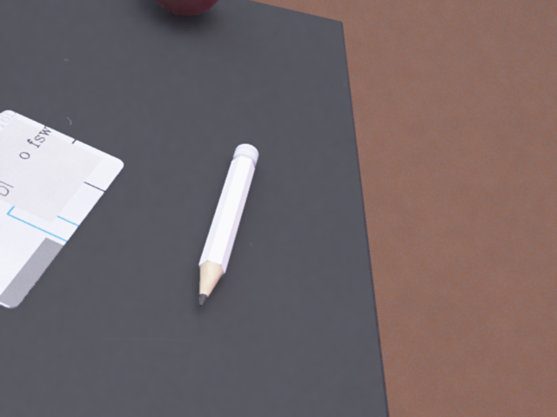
<question>Give me the depth of the pencil at pixel (226, 219). Answer in centimeters. Return JSON.</question>
<answer>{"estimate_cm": 34.5}</answer>
<question>What's the distance from my viewpoint to the card at pixel (43, 198) in centimeters? Return JSON.</question>
<answer>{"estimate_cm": 33.8}</answer>
<question>what depth is point (19, 234) at
Answer in centimeters. Return JSON.</question>
<answer>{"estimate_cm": 32.4}</answer>
<question>Find the depth of point (66, 178). Answer in centimeters. Return JSON.</question>
<answer>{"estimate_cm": 34.9}</answer>
